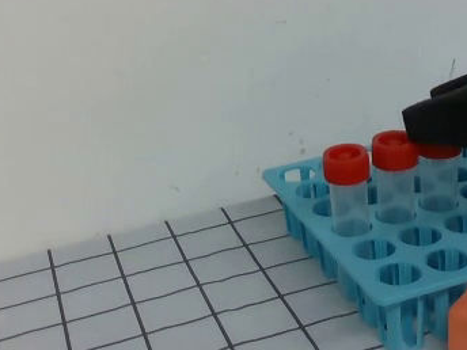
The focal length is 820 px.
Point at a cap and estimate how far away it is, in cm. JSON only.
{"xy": [344, 162], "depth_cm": 51.2}
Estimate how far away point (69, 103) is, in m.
0.629
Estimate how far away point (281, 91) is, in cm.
68.7
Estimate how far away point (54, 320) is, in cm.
57.0
